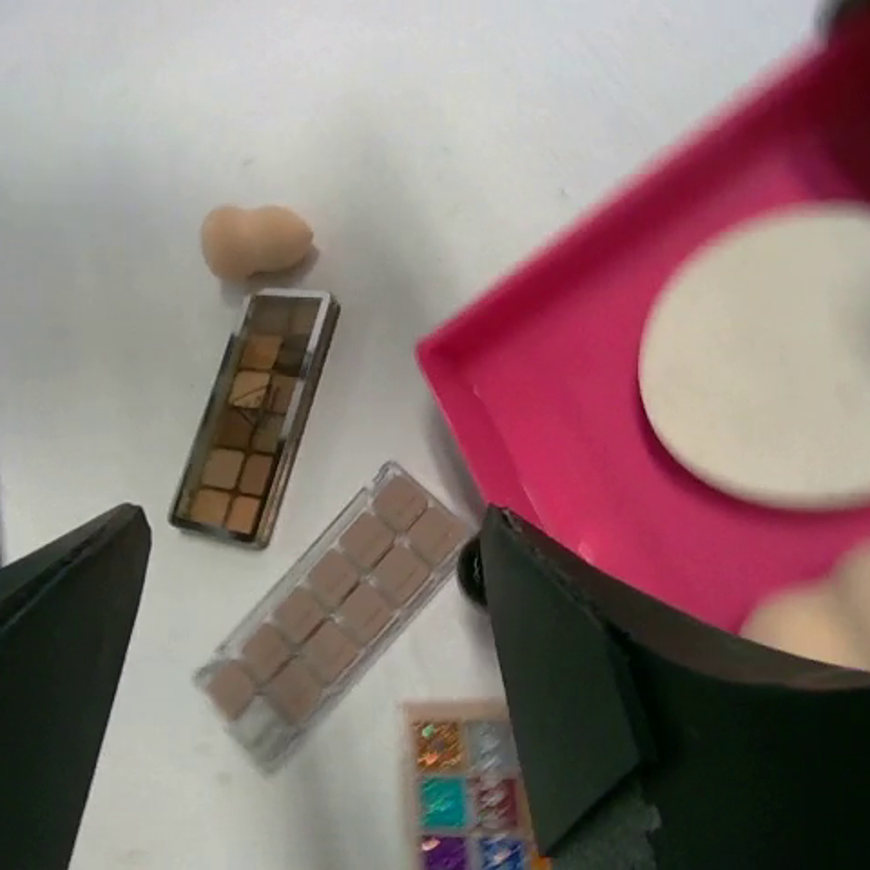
If you want to line up with the brown palette @ (x=252, y=426), is it a left or a right move? -> It's left for the brown palette @ (x=252, y=426).
Tell me whether the jaws would still fall short of the brown palette @ (x=252, y=426) once pushed 7 cm along their axis. -> yes
In a straight line, how far is the multicolour palette @ (x=470, y=816) from the fingertips? Round it. -> 16 cm, roughly.
